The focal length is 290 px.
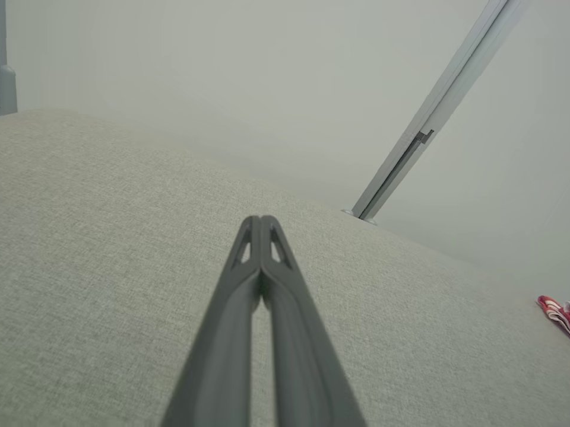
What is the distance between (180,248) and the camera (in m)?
0.256

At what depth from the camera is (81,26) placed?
596 millimetres

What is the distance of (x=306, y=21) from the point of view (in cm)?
56.2

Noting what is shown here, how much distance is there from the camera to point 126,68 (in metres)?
0.634

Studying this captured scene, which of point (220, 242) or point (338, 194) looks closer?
point (220, 242)

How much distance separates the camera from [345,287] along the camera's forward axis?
30.1 cm

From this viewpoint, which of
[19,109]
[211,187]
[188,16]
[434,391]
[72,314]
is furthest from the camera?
[19,109]

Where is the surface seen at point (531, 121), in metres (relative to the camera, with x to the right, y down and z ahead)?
(0.526, -0.196, 0.624)

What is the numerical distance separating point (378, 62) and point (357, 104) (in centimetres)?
9.0

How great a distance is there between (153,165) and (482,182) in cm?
72.6

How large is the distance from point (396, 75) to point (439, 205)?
0.341 m

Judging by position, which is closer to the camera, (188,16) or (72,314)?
(72,314)

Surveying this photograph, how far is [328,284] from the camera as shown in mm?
295

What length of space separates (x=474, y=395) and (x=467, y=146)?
1.864 feet

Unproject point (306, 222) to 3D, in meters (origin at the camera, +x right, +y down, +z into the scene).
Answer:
(0.029, 0.011, 0.383)

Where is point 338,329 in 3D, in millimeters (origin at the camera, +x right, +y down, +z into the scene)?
(46, 100, 254)

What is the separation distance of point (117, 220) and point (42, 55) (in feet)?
2.277

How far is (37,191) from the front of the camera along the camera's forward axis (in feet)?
0.798

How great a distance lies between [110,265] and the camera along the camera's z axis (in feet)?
0.708

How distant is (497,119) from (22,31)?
109.8 cm

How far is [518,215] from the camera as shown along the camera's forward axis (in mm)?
737

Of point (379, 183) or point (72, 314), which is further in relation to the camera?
point (379, 183)

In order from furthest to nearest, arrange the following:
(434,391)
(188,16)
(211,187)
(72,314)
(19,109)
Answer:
1. (19,109)
2. (188,16)
3. (211,187)
4. (434,391)
5. (72,314)
